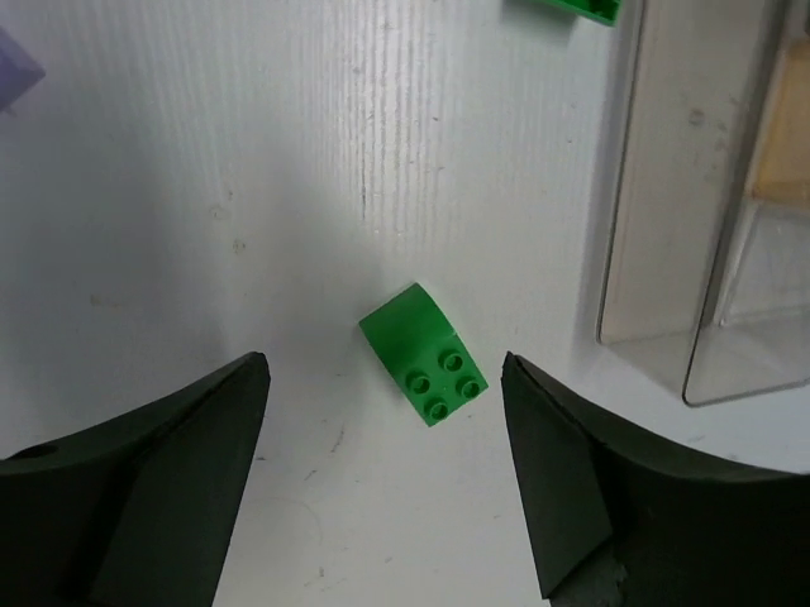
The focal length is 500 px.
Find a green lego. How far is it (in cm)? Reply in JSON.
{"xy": [411, 335], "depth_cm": 20.1}
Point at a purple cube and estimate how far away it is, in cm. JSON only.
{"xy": [20, 72], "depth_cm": 15.2}
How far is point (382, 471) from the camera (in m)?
0.251
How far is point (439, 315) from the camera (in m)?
0.204
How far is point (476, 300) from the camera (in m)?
0.230
